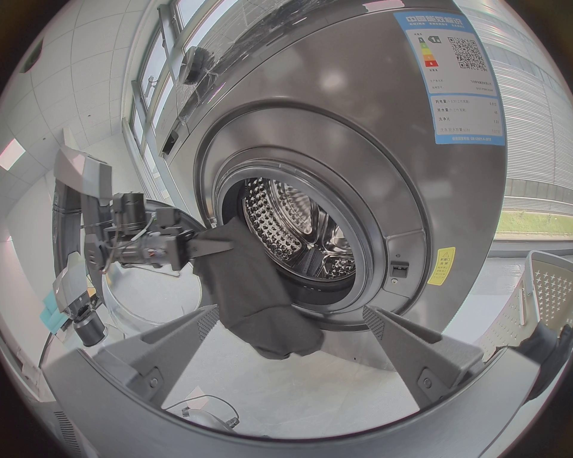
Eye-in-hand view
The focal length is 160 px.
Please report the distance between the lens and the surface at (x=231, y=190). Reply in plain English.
Approximately 26.5 cm.
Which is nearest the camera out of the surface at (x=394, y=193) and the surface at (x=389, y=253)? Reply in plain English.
The closer one is the surface at (x=394, y=193).
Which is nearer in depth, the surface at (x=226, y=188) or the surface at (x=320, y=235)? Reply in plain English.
That would be the surface at (x=226, y=188).
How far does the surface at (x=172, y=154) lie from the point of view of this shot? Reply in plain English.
Roughly 28.9 cm from the viewpoint.
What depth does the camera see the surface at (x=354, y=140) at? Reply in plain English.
The camera is 11.4 cm from the surface at (x=354, y=140).
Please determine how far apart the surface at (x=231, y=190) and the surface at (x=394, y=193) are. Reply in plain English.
Best guess: 24.6 cm.
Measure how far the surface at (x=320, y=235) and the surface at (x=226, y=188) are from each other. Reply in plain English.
I'd say 40.6 cm.
